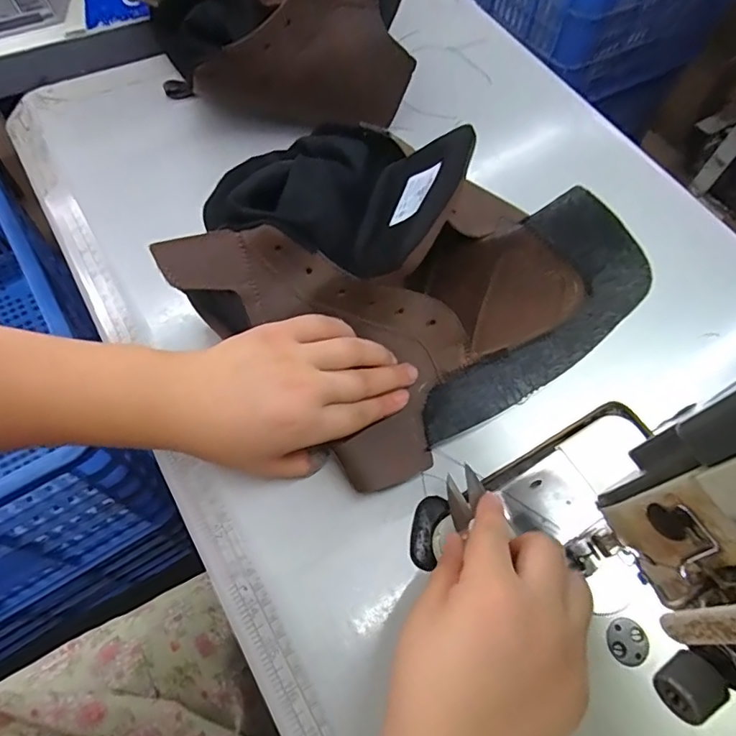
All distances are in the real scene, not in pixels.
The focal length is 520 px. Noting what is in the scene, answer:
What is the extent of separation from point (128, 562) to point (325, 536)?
0.586m

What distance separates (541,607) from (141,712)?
0.333 metres

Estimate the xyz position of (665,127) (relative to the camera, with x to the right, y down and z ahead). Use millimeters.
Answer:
(828, -670, 1443)

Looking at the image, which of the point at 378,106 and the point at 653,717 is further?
the point at 378,106

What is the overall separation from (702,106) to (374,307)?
1.512 metres

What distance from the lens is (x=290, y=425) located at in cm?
28.7

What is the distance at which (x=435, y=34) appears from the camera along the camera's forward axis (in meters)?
0.562

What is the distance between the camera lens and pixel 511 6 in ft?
3.593

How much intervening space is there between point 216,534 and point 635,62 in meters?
1.318

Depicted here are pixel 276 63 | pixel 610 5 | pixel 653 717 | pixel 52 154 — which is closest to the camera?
pixel 653 717

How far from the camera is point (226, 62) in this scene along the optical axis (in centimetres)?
39.6

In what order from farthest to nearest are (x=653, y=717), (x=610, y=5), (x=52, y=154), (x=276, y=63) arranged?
(x=610, y=5) > (x=52, y=154) > (x=276, y=63) > (x=653, y=717)

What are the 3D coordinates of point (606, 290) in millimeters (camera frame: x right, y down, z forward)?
(143, -46, 311)

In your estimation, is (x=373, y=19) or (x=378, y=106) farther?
(x=378, y=106)

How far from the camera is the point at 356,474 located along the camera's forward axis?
0.323 metres

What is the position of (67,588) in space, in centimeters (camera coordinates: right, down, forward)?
(-41.9, 30.7, 72.2)

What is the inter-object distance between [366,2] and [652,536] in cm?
42.4

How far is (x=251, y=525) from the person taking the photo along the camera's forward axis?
32.8cm

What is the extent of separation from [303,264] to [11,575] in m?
0.574

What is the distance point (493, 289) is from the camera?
322mm

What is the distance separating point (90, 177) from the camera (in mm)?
451

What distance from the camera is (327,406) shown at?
30.0 cm
